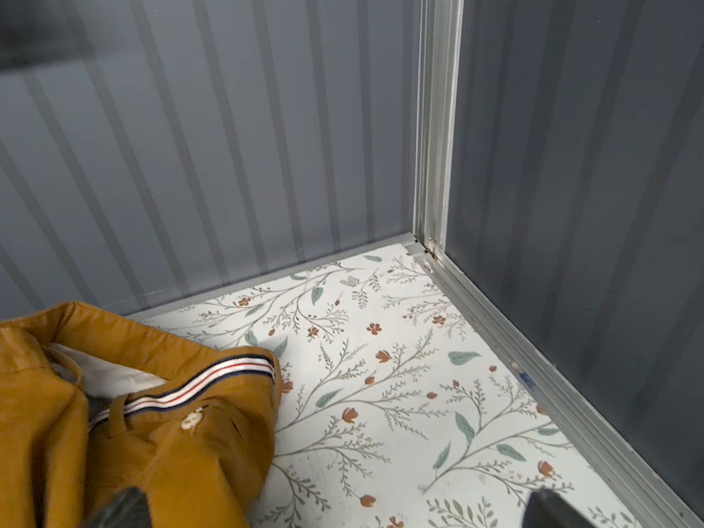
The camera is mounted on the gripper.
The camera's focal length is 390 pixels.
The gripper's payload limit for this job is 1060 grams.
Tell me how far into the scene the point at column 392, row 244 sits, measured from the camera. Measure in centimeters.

57.8cm

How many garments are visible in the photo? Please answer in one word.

One

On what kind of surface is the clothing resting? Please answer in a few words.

A white floral-patterned surface

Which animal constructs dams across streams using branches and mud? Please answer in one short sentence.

The beaver constructs dams from branches and mud.

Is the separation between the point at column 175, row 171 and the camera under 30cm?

no

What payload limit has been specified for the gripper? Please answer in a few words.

1060 grams

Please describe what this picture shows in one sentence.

A mustard-brown garment with a striped band lies on a white floral-patterned surface in the corner of an enclosure with grey ribbed walls.

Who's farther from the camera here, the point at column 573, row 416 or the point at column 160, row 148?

the point at column 160, row 148

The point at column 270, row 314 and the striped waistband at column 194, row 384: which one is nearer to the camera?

the striped waistband at column 194, row 384

